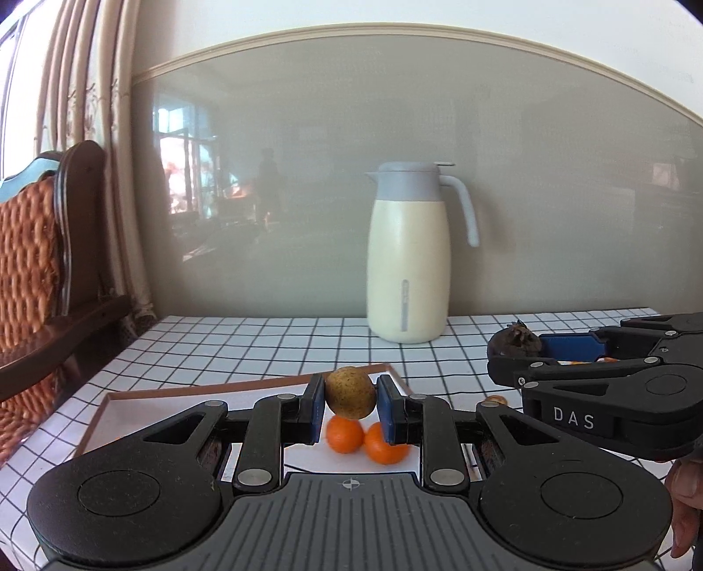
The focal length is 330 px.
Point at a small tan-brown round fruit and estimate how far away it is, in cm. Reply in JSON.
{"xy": [350, 391], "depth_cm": 13.4}
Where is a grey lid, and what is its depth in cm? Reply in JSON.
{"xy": [399, 165], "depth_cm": 42.8}
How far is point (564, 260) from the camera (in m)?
0.58
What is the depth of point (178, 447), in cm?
6.6
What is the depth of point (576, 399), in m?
0.10
